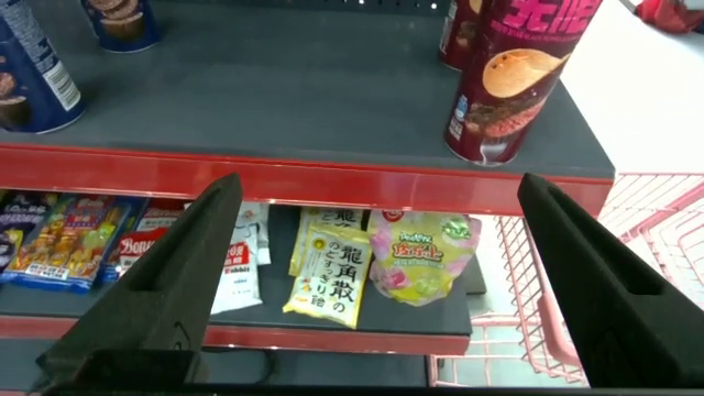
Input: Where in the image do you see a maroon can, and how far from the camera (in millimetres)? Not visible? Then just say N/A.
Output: (512, 76), 241 mm
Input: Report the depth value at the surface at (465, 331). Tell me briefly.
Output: Roughly 637 mm.
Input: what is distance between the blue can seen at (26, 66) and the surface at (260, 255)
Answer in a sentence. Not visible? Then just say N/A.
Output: I get 459 mm.
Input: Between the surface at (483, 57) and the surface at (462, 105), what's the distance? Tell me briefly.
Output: Best guess: 41 mm.
